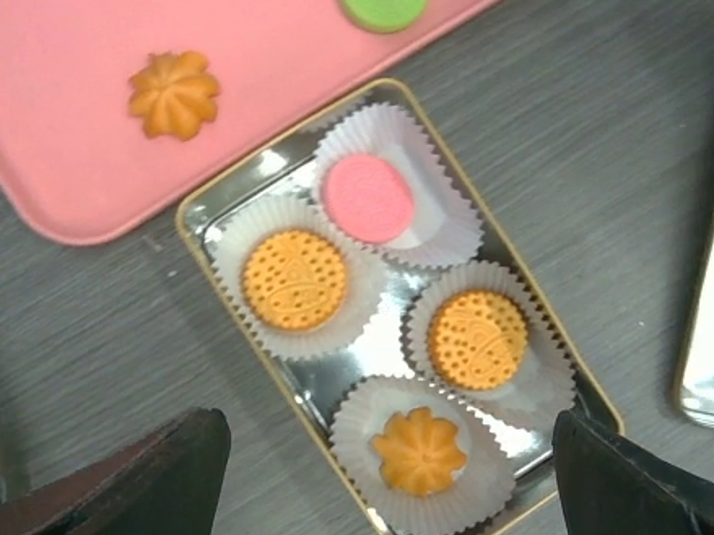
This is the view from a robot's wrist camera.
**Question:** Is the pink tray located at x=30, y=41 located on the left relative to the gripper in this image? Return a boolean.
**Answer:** True

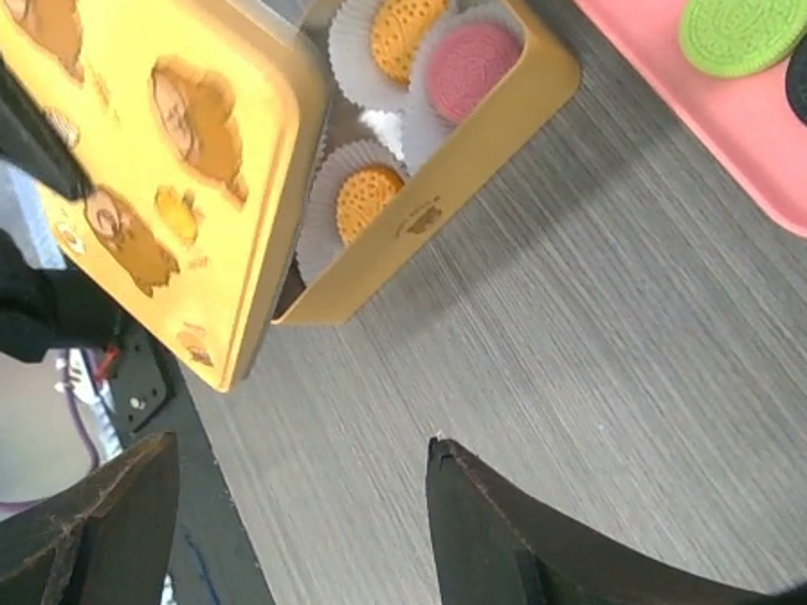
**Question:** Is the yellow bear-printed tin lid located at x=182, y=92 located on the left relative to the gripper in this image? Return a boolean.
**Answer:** True

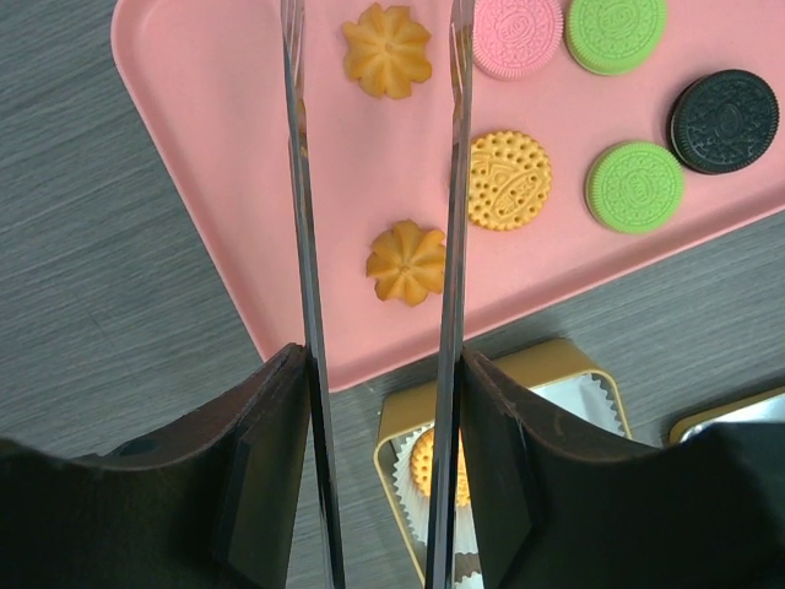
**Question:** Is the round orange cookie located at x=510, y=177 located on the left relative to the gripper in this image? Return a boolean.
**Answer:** False

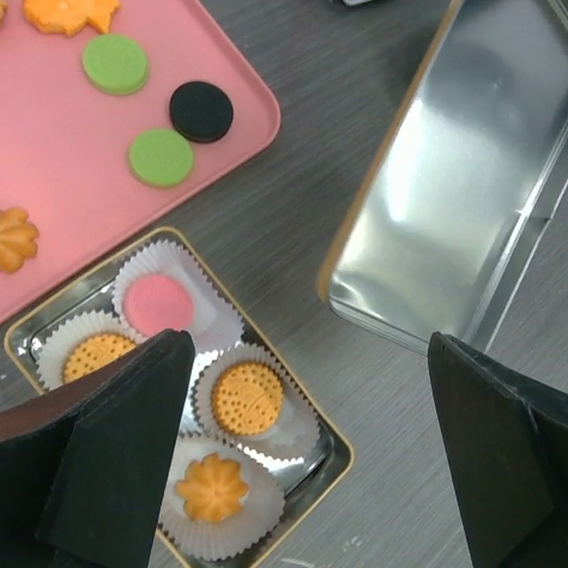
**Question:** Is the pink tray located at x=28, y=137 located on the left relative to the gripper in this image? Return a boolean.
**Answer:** True

